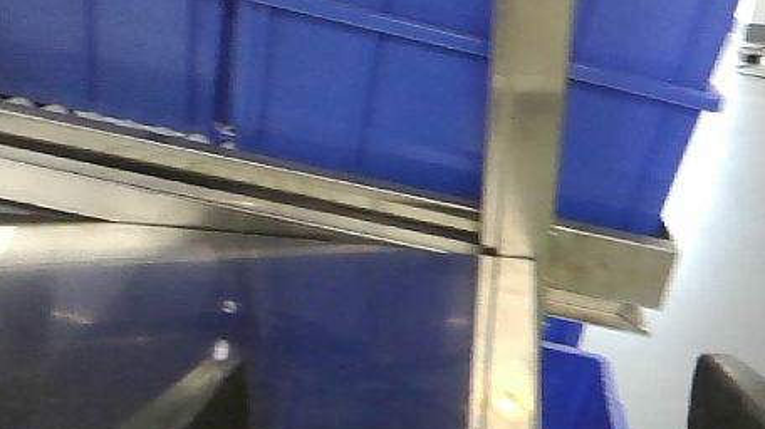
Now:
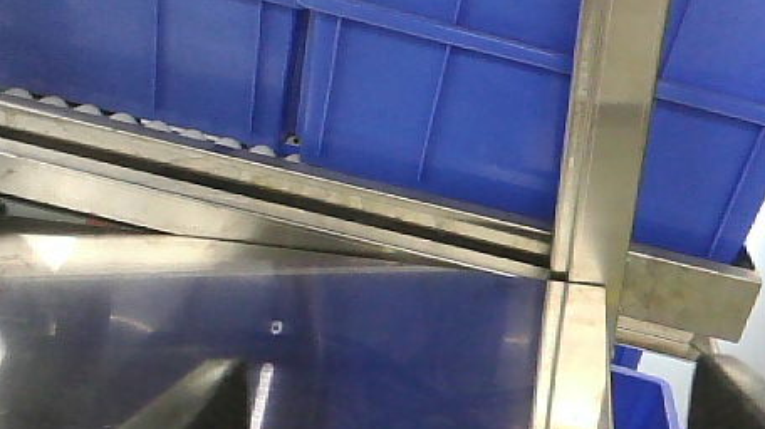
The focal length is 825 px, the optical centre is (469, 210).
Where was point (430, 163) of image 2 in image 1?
[363, 146]
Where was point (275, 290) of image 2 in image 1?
[217, 274]
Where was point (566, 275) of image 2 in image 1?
[495, 250]
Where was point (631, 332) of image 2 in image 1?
[561, 304]
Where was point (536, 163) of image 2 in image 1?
[463, 144]
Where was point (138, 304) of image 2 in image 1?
[81, 290]
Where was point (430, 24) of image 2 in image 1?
[358, 11]
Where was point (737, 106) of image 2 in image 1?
[651, 85]
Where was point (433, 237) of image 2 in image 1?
[368, 217]
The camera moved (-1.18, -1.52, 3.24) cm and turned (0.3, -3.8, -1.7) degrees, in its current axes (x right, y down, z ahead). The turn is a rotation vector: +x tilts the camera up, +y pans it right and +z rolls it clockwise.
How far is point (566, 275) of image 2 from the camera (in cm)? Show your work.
In image 1: (495, 250)
Lens distortion: small
With the camera's turn undone = (495, 250) rotated by (-0.3, 3.8, 1.7) degrees = (549, 256)
Shift in y = 256 - 275 = -19 px
Pixels from centre = 256 - 210 = 46 px
Depth = (focal length * move down - pixels from centre * move ahead) / shift = (825 * (-1.52) - 46 * 3.24) / (-19) = (-1254 - 149.04) / (-19) = -1403.04 / (-19) = 73.8 cm
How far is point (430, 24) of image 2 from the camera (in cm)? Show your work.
In image 1: (358, 11)
Lens distortion: small
With the camera's turn undone = (358, 11) rotated by (-0.3, 3.8, 1.7) degrees = (419, 14)
Shift in x = 419 - 430 = -11 px
Pixels from centre = 419 - 469 = -50 px
Depth = (focal length * move right - pixels from centre * move ahead) / shift = (825 * (-1.18) - (-50) * 3.24) / (-11) = (-973.5 - (-162)) / (-11) = -811.5 / (-11) = 73.8 cm
